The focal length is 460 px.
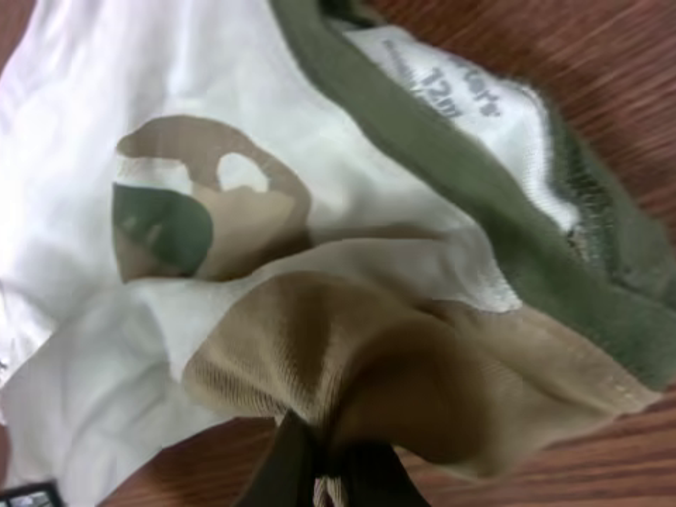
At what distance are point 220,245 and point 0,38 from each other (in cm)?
13.8

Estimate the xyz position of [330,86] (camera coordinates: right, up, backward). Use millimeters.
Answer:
(-2, 42, -113)

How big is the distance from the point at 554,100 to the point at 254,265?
99mm

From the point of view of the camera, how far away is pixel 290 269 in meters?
0.131

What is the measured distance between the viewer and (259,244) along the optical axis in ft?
0.481

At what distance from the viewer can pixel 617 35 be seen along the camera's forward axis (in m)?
0.090

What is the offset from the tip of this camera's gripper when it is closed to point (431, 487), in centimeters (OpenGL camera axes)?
(3.2, -4.4, -5.7)

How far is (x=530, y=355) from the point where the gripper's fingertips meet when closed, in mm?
54

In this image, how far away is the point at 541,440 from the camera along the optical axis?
0.122 m

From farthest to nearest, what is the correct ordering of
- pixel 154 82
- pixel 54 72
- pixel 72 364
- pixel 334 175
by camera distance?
pixel 72 364, pixel 54 72, pixel 154 82, pixel 334 175

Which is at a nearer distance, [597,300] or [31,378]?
[597,300]

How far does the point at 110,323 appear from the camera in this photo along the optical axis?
0.675 ft

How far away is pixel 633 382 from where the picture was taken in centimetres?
10.8

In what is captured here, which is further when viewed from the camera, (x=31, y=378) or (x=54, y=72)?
(x=31, y=378)

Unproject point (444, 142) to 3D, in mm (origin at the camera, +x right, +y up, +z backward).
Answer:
(25, 26, -106)

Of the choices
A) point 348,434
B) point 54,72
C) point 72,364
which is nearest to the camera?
point 348,434

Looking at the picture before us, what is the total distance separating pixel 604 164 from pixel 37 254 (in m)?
0.246

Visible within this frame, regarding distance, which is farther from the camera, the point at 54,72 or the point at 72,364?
the point at 72,364

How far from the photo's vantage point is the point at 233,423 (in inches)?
7.83

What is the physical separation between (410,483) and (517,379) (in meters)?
0.071

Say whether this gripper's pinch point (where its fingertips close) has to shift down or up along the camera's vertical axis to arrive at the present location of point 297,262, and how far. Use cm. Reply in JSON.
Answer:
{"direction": "up", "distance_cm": 3.2}

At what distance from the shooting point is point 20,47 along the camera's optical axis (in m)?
0.182

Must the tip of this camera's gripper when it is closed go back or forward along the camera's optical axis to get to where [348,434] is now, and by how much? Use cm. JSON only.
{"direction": "back", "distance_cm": 2.0}

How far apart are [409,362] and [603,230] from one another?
0.052 metres

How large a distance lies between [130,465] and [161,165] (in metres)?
0.138

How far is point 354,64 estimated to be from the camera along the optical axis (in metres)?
0.108

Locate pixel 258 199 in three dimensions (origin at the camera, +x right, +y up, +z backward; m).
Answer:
(-0.024, 0.016, -0.139)
